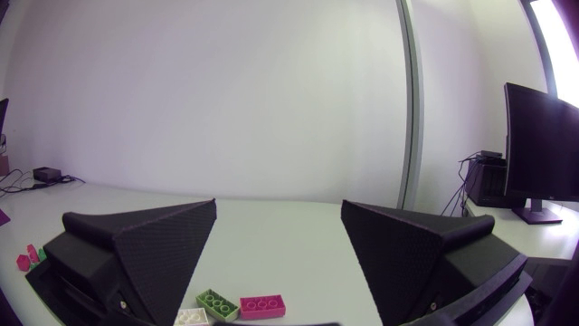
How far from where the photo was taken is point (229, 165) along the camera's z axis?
780 mm

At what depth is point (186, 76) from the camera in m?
0.72

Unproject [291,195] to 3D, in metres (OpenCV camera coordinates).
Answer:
(0.041, 0.172, 0.823)

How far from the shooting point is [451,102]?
87.8 centimetres

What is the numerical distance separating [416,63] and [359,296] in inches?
28.24

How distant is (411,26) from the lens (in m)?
0.55

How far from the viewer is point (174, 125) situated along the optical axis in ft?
2.41

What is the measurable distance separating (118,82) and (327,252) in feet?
3.36

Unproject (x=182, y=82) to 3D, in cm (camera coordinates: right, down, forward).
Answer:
(-39.5, -27.7, 72.0)

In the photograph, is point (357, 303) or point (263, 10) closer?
point (357, 303)

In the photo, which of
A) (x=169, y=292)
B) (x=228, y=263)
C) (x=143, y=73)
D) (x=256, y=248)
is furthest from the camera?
(x=143, y=73)

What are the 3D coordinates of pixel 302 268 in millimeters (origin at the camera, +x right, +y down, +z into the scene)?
(41, 229, 361)

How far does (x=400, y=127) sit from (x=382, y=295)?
96.2cm

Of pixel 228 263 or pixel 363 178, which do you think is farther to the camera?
pixel 363 178

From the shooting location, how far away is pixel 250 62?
74.7 cm

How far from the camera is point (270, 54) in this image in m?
0.75

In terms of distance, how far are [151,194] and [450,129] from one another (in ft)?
5.08

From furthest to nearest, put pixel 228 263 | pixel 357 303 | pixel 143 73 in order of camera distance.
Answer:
pixel 143 73 → pixel 228 263 → pixel 357 303

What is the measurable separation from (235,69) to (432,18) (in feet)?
4.02

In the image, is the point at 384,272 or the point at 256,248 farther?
the point at 256,248

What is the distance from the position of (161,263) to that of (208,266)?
35.4cm

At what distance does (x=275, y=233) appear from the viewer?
0.52m

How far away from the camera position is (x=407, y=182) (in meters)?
0.63
